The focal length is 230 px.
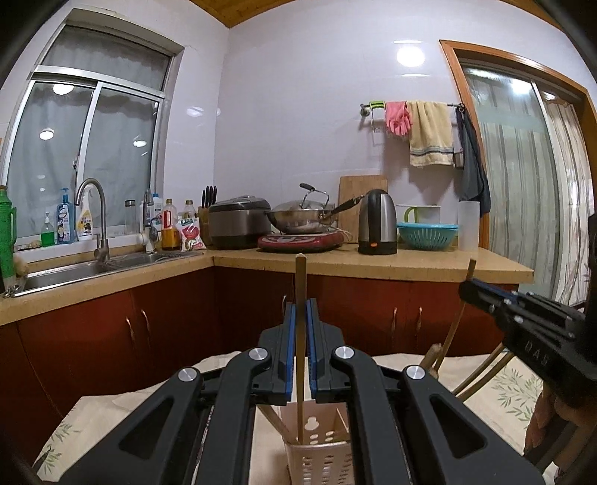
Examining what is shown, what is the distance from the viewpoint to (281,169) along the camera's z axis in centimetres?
131.9

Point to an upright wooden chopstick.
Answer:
(300,276)

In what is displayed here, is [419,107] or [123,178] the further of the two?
[123,178]

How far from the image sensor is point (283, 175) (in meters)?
1.319

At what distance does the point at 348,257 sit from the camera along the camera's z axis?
744 millimetres

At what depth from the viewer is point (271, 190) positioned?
136.3 cm

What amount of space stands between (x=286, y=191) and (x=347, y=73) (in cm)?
85.3

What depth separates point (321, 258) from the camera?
2.432 feet

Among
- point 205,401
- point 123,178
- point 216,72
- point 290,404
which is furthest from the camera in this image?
point 216,72

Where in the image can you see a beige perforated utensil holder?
(317,444)

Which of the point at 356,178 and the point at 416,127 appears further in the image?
the point at 356,178

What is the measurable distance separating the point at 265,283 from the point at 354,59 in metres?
1.397

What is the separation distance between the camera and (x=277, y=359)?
8.1 cm

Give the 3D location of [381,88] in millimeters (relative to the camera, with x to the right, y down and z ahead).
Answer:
(462, -917, 991)

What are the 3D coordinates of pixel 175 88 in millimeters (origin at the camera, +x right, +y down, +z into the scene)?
(-851, -1109, 1091)

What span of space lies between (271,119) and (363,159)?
0.666m

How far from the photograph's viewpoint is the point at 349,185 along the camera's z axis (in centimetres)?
114.1

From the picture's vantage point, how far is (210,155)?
1.505 metres

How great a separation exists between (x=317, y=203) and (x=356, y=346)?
55.7 centimetres

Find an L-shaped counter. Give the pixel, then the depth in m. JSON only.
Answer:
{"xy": [373, 261], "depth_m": 0.669}
